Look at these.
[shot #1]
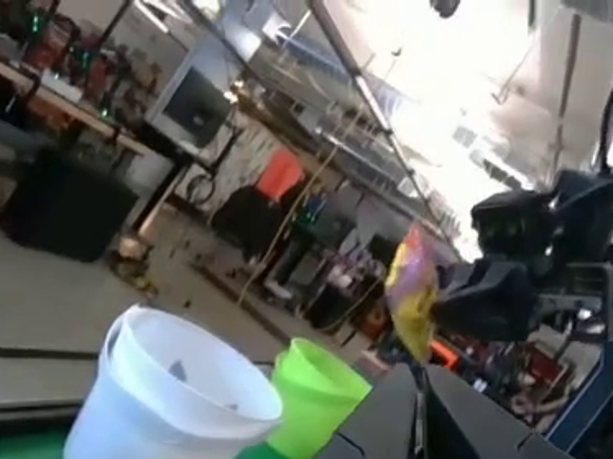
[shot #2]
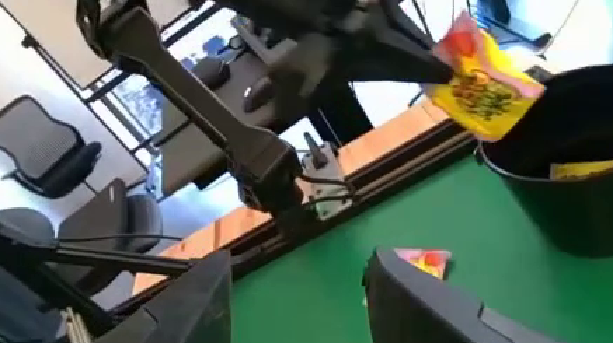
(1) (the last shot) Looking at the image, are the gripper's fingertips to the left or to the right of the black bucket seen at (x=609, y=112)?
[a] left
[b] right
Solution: [a] left
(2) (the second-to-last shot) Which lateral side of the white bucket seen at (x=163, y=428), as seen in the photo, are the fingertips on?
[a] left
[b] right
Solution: [b] right
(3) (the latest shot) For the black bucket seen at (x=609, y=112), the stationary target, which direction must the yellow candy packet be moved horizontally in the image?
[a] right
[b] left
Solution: [a] right
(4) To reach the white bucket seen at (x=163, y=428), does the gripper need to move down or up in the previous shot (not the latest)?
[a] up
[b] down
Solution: [b] down
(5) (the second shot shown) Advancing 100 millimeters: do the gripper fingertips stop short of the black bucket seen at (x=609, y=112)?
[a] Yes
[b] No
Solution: [a] Yes
